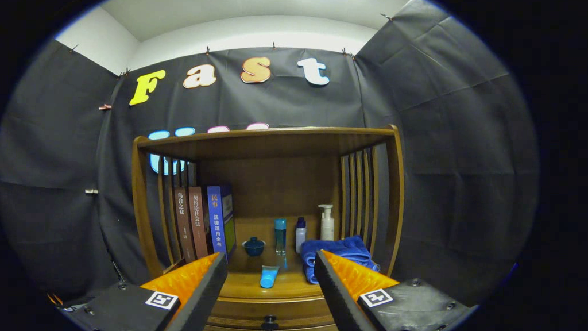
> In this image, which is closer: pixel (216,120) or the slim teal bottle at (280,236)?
The slim teal bottle at (280,236) is closest.
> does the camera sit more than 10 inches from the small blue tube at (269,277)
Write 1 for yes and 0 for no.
1
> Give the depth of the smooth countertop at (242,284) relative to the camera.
Somewhere near 35.6 centimeters.
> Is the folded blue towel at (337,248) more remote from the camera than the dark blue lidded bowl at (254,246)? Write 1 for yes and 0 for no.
0
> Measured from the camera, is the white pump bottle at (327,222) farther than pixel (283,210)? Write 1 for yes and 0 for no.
0
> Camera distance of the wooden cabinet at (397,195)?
The depth is 36.9 centimeters.
